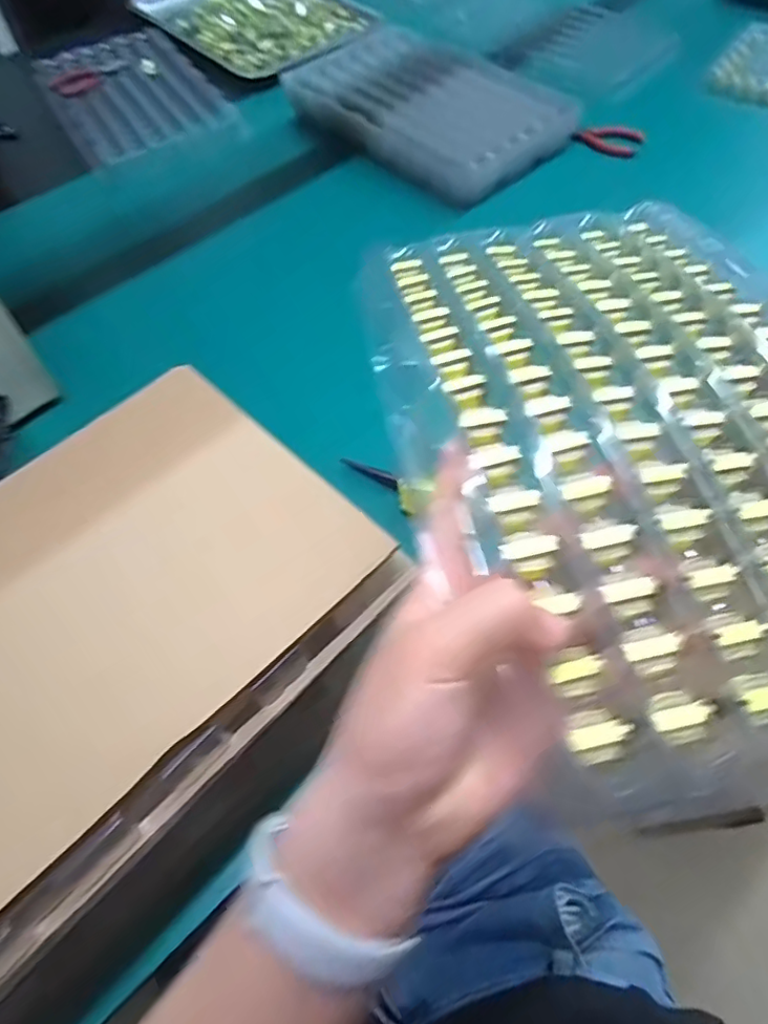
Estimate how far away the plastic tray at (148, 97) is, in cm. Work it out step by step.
Opposite edges: (31, 62), (238, 122)
True span ~ 31.2 cm
Span in pixels = sqrt((238 - 31)**2 + (122 - 62)**2) = 216 px
Focal length ~ 600 px
Distance from the camera = focal length * true span / span in pixels = 600 * 31.2 / 216 = 86.7 cm
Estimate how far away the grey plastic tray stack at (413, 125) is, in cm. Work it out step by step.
Opposite edges: (282, 76), (579, 118)
True span ~ 40.6 cm
Span in pixels = sqrt((579 - 282)**2 + (118 - 76)**2) = 300 px
Distance from the camera = focal length * true span / span in pixels = 600 * 40.6 / 300 = 81.2 cm
